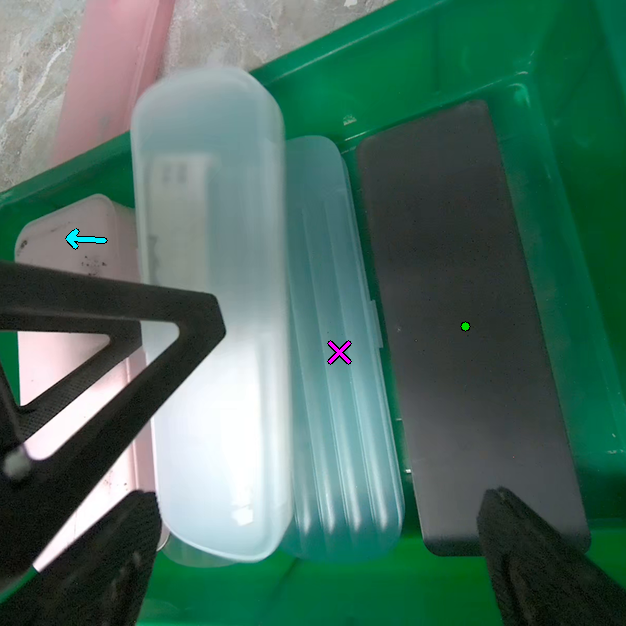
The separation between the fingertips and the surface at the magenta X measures 3.9 inches.
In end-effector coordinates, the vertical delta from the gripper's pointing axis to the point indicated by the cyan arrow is 1.2 inches up.
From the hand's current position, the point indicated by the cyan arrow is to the left.
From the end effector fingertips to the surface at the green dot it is 4.2 inches.
